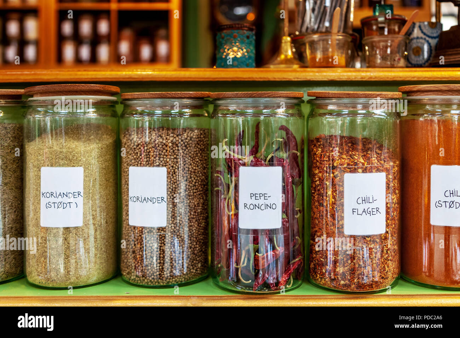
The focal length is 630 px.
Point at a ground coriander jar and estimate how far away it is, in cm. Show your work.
Location: (70, 185)
Endpoints: (70, 84), (70, 285)
Span in pixels = 285 − 84 = 201 px
Real span ≈ 23.9 cm
Depth = focal length × real span / span in pixels = 630 × 23.9 / 201 = 74.9 cm
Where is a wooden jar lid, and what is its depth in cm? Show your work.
Location: (72, 90)
Endpoints: (24, 90), (119, 89)
Span in pixels = √((119 − 24)² + (90 − 89)²) = 95 px
Real span ≈ 11.3 cm
Depth = focal length × real span / span in pixels = 630 × 11.3 / 95 = 74.9 cm
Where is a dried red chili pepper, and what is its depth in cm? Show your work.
Location: (292, 152)
Endpoints: (285, 125), (297, 178)
Span in pixels = √((297 − 285)² + (178 − 125)²) = 54 px
Real span ≈ 6.4 cm
Depth = focal length × real span / span in pixels = 630 × 6.4 / 54 = 74.7 cm
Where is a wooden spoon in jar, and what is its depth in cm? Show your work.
Location: (335, 31)
Endpoints: (332, 59), (337, 7)
Span in pixels = √((337 − 332)² + (59 − 7)²) = 52 px
Real span ≈ 7.0 cm
Depth = focal length × real span / span in pixels = 630 × 7.0 / 52 = 84.8 cm
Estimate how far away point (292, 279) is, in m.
0.75
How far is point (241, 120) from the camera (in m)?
0.75
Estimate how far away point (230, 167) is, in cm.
74.4
